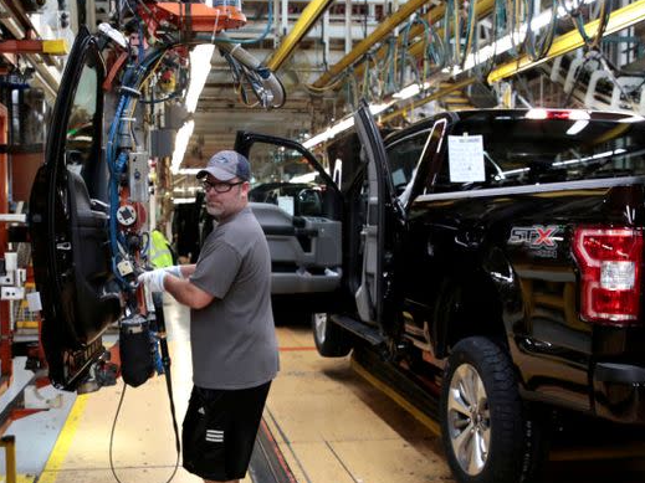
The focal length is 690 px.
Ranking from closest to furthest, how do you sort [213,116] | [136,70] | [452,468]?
[136,70] → [452,468] → [213,116]

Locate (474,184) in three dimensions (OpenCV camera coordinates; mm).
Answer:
(895, -337, 4206)

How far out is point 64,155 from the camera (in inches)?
102

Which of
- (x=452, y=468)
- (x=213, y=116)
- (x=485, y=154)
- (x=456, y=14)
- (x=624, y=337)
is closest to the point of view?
(x=624, y=337)

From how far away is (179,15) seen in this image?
3.21 meters

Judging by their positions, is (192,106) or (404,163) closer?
(404,163)

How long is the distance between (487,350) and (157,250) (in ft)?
20.2

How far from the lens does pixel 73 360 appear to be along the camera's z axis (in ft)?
9.11

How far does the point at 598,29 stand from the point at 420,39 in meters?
3.60

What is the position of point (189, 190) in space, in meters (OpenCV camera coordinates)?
(-6.58, -2.51, 33.93)

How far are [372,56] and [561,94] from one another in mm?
2775

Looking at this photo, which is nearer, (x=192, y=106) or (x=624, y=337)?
(x=624, y=337)

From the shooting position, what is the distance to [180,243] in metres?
16.6

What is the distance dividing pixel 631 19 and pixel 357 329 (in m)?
2.94

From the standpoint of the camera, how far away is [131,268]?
288 cm

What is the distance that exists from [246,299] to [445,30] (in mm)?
4879

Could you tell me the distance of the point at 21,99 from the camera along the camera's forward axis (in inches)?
208

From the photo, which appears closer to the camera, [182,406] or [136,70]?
[136,70]

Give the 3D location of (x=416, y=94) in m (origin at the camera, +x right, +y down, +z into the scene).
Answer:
(1.11, -1.74, 8.40)

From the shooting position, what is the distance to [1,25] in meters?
4.49

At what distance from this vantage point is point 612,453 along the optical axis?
3.45m

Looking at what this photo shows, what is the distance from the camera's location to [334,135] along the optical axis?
38.4ft

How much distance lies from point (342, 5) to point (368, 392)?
27.0 ft
